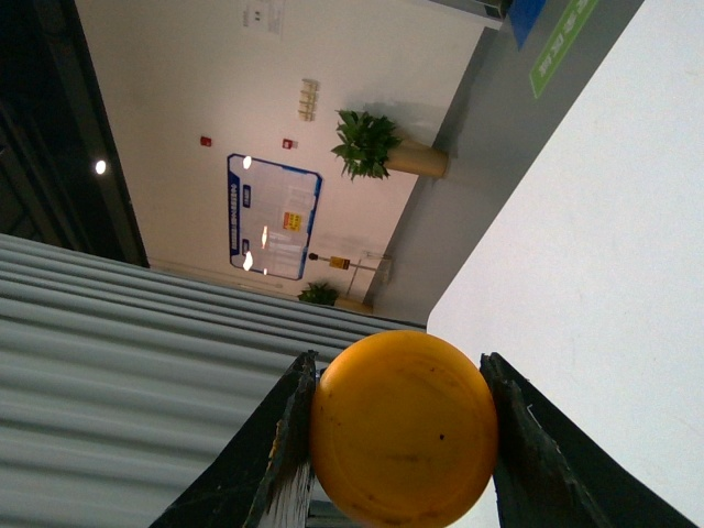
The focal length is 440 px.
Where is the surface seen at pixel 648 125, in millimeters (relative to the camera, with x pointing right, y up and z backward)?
(252, 122, -369)

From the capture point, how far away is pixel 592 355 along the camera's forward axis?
386 millimetres

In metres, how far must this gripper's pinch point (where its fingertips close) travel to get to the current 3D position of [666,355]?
0.302

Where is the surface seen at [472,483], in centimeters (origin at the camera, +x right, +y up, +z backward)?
(2.2, -4.0, -8.1)

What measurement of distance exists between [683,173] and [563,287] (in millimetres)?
158

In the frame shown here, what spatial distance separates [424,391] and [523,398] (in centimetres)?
1.8

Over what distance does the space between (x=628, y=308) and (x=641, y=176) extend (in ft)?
0.369

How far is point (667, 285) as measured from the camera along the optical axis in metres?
0.319

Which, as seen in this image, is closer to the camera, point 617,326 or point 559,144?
point 617,326

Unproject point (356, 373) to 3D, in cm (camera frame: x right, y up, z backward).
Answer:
(0.1, -2.0, -8.6)

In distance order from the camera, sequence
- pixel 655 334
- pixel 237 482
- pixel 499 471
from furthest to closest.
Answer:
pixel 655 334 → pixel 499 471 → pixel 237 482

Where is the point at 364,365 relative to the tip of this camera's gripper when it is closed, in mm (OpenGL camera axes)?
(-5, 3, 14)

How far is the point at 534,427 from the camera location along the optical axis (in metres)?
0.074

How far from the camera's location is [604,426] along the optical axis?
0.354 meters

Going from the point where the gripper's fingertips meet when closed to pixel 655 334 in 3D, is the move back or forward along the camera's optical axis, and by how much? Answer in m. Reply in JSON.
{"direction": "forward", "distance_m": 0.221}

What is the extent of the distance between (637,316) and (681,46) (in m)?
0.219

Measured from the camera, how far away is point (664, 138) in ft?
1.140

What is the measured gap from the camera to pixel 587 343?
0.396 meters

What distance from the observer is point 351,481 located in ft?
0.266

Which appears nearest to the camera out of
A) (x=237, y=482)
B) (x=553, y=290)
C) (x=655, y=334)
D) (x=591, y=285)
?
(x=237, y=482)

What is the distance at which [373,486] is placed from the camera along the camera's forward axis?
81 millimetres

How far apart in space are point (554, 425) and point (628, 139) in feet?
1.338

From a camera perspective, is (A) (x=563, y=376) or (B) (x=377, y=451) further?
(A) (x=563, y=376)

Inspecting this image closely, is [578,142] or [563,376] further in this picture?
[578,142]

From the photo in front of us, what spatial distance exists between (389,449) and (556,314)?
0.423 metres

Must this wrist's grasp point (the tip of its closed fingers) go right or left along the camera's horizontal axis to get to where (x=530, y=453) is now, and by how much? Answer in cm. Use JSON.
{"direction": "right", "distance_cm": 2.3}

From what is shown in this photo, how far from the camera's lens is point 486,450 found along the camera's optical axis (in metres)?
0.083
